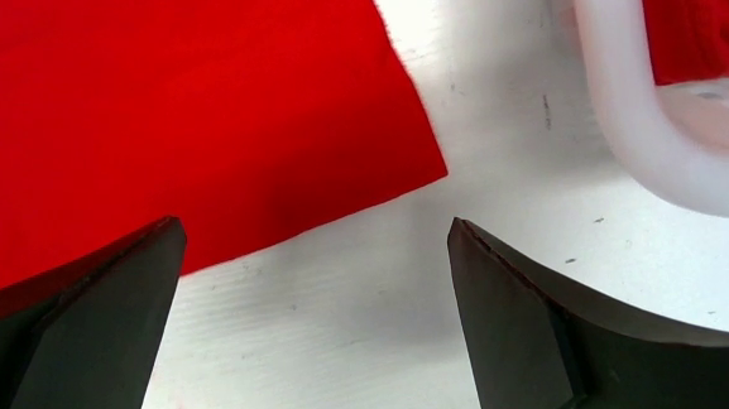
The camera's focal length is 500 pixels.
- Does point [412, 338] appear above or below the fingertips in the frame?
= Below
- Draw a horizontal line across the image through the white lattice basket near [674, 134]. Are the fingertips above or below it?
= Below
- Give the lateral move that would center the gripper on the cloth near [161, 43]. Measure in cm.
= left by 6.6
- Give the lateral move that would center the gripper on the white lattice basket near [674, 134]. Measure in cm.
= right by 8.3
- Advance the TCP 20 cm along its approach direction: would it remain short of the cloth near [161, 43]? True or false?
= False
